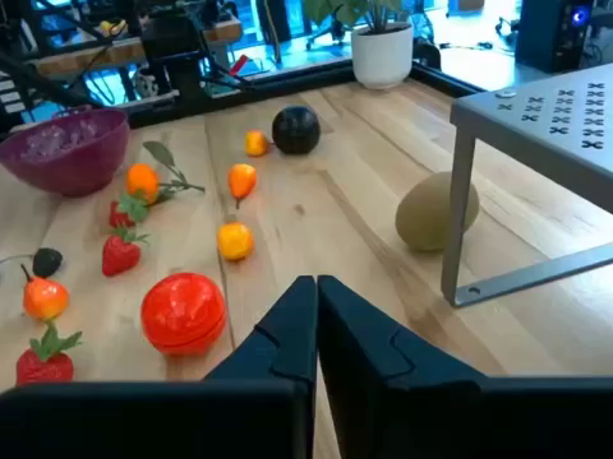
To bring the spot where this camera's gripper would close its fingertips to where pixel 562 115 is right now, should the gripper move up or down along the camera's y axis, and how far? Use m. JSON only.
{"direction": "up", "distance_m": 0.066}

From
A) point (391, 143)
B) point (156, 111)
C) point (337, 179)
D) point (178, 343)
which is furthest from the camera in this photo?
point (156, 111)

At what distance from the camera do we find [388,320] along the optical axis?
0.080 meters

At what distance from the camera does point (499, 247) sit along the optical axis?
32.3 centimetres

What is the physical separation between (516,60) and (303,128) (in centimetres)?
359.1

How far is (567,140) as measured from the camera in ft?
0.532

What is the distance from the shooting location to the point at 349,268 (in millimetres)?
323

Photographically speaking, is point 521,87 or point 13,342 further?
point 13,342

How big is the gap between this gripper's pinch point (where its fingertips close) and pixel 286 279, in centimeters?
21.4

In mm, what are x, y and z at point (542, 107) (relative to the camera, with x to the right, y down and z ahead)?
(104, -54, 189)

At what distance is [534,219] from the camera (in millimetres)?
346

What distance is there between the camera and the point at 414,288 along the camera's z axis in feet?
0.978

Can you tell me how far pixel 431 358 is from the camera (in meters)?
0.065

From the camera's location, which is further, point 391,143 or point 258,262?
point 391,143

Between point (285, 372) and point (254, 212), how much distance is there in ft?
1.158

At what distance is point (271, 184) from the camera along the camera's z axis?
45.2 centimetres

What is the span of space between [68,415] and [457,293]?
280mm

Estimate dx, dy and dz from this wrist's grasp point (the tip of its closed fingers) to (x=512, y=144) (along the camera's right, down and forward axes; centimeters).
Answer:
(8.2, -5.4, 7.0)

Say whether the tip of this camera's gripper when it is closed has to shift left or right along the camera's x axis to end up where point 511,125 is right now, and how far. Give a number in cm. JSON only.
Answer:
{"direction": "right", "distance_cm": 8.2}

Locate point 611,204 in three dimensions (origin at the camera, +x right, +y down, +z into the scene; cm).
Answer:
(10.0, -0.8, 14.2)

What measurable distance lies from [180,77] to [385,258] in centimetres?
50.7

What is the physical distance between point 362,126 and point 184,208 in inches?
10.26

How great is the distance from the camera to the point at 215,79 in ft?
2.272

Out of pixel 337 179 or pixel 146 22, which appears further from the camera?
pixel 146 22

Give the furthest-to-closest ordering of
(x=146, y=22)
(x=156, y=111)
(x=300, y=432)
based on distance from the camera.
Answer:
(x=156, y=111), (x=146, y=22), (x=300, y=432)

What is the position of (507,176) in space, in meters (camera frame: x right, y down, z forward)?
(0.190, -0.050, 0.405)

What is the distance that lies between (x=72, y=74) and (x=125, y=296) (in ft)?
5.015
